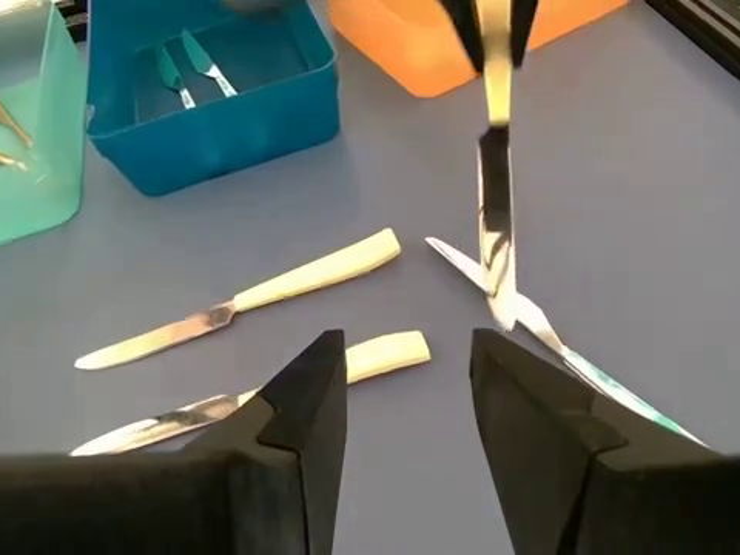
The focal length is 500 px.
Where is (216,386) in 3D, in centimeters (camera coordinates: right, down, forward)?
(-9.0, 6.3, 29.0)

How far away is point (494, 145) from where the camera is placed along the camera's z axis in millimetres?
263

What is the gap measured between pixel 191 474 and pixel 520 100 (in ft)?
1.376

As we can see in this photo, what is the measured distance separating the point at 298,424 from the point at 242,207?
0.325 meters

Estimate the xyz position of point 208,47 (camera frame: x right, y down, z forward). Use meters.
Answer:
(-0.165, -0.236, 0.509)

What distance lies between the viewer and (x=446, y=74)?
40.1 cm

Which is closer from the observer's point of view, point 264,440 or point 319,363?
point 264,440

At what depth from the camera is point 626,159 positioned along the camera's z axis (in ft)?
1.156

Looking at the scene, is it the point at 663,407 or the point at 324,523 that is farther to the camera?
the point at 663,407

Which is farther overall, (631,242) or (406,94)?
(406,94)

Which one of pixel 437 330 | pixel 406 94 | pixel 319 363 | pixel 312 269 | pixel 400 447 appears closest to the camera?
pixel 319 363

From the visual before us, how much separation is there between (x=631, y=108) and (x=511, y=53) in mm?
167

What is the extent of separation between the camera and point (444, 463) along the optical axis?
0.251 meters

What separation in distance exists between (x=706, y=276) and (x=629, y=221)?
0.055 metres

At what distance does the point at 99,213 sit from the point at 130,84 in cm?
16.0

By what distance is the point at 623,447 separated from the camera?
6.1 centimetres

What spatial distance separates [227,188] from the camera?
0.387 meters

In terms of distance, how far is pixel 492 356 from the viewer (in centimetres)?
9.1

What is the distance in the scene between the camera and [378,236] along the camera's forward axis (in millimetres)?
325

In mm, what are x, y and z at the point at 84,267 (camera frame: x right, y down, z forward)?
(-208, -7, 358)

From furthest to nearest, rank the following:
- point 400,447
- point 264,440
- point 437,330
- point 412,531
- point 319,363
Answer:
1. point 437,330
2. point 400,447
3. point 412,531
4. point 319,363
5. point 264,440

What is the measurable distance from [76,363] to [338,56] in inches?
13.57

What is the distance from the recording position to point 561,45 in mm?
439
